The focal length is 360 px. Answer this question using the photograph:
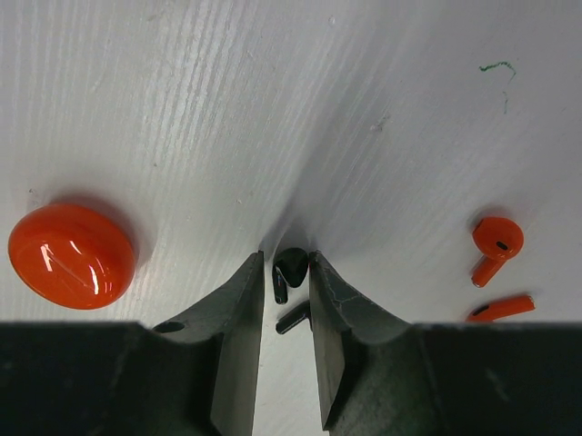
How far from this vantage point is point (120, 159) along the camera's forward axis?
133 mm

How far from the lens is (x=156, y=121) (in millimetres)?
125

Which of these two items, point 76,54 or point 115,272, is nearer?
point 76,54

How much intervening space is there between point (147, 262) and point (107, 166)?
0.046 meters

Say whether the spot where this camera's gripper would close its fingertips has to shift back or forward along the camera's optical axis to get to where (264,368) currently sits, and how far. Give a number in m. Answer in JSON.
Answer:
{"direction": "forward", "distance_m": 0.042}

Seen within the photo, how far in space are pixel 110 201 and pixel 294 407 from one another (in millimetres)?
155

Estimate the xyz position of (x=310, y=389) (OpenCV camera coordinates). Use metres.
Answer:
(0.011, 0.096, 0.199)

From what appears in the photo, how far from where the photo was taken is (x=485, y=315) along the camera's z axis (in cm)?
15.3

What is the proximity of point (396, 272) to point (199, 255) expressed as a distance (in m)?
0.085

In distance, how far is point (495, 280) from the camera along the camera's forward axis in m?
0.148

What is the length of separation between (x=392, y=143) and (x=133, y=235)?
11.2cm

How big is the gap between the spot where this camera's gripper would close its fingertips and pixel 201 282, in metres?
0.043

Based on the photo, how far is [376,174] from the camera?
0.421ft

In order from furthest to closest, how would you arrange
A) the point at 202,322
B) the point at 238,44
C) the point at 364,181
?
the point at 364,181
the point at 238,44
the point at 202,322

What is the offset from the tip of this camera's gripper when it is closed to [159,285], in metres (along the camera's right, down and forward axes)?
(-0.060, 0.014, 0.016)

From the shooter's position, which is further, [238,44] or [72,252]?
[72,252]

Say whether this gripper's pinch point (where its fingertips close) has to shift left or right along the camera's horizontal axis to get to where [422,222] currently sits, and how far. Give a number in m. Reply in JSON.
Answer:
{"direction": "right", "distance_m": 0.053}

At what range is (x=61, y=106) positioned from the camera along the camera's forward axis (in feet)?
0.409

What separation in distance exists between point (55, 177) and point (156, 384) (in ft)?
0.443

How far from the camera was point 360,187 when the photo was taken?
0.431ft

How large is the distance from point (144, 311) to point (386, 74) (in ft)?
0.500

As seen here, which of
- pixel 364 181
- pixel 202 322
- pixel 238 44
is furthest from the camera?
pixel 364 181

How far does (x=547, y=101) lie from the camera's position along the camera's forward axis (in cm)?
11.1

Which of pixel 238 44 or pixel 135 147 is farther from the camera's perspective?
pixel 135 147

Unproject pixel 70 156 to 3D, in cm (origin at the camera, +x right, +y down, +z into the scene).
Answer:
(-8.4, -2.4, 13.5)

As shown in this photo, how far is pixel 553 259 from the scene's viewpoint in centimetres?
14.1

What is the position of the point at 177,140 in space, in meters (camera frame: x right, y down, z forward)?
(-0.041, -0.028, 0.128)
